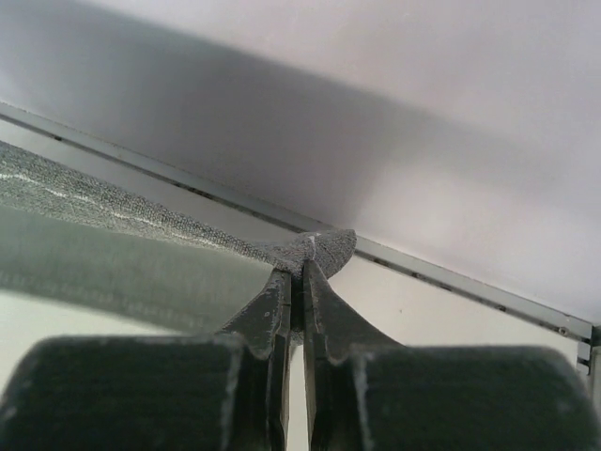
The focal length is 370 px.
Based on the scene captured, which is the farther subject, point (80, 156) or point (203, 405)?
point (80, 156)

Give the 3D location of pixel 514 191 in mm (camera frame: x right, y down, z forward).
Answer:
(183, -30, 317)

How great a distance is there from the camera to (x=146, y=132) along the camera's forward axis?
1.682 ft

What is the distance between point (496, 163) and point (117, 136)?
0.523 m

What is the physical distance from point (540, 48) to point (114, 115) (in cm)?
50.0

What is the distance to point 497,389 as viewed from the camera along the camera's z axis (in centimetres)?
3.2

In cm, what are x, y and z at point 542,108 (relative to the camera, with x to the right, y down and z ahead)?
(15.8, -7.7, 24.1)

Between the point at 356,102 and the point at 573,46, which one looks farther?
the point at 356,102

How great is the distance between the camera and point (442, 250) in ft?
1.502

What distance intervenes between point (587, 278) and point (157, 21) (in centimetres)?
49.8

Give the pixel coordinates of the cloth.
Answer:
[94, 244]

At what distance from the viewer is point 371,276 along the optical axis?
51.4 centimetres

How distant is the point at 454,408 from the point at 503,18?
239 millimetres

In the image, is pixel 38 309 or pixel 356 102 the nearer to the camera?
pixel 356 102

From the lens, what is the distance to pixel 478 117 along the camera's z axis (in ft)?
0.878

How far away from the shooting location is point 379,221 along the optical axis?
46.0 cm

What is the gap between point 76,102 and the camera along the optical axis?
1.700 ft

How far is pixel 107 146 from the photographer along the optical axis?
59.0cm
